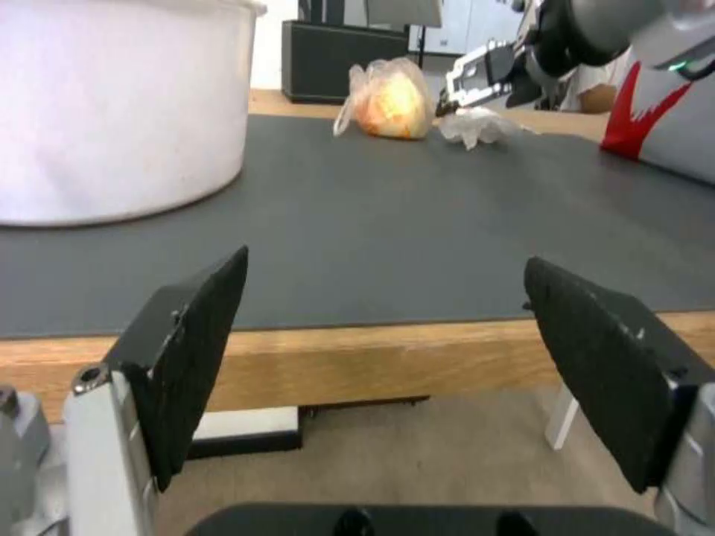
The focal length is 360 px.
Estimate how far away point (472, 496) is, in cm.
101.5
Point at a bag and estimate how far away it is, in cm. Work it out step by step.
Location: (388, 101)
Edge pixels: (348, 96), (429, 99)
Apparent size = √((429 − 348)² + (99 − 96)²) = 81 px
Physical size ≈ 9.8 cm
Depth = focal length × physical size ÷ apparent size = 360 × 9.8 ÷ 81 = 43.6 cm
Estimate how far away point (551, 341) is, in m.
0.110
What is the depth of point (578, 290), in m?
0.097
